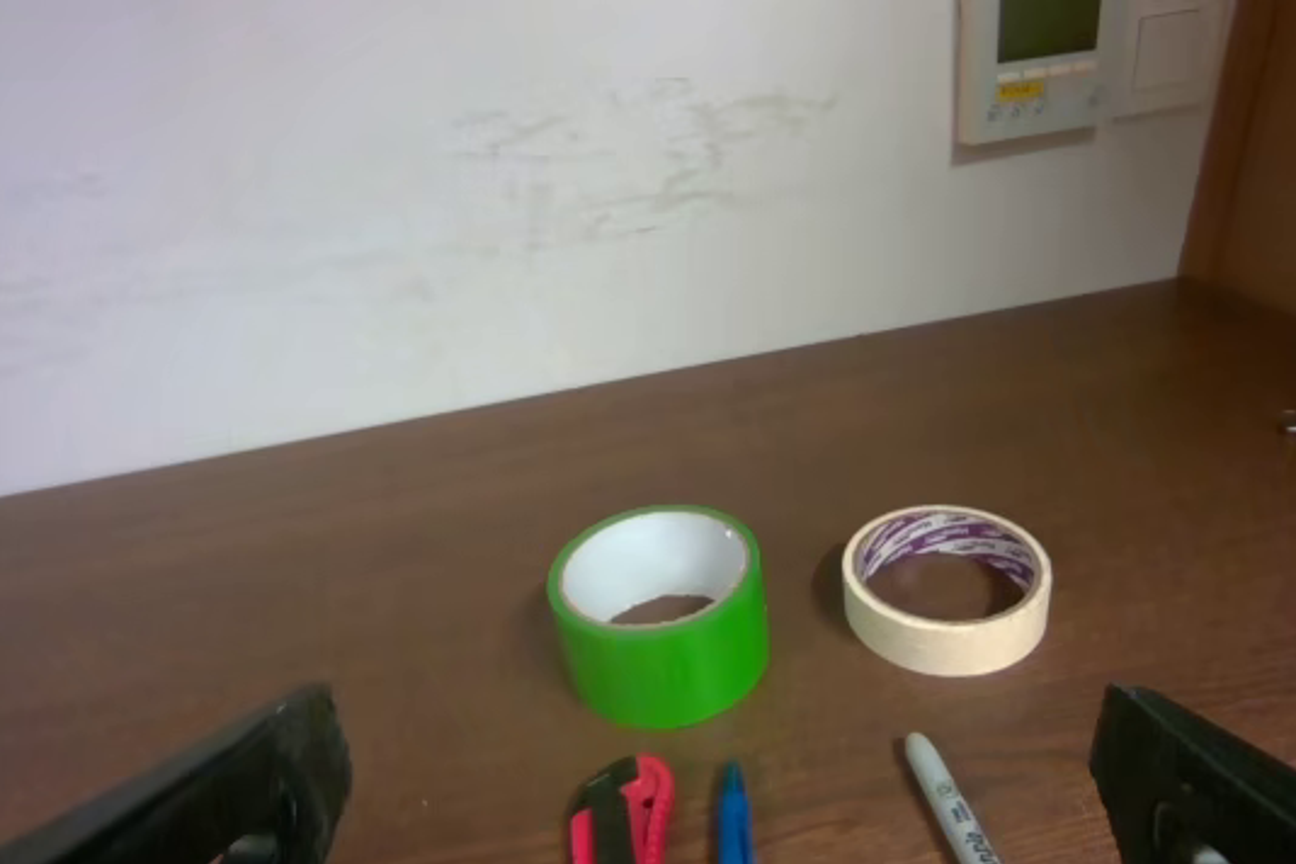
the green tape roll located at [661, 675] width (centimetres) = 8
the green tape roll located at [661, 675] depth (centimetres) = 31
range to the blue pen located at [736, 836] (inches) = 10
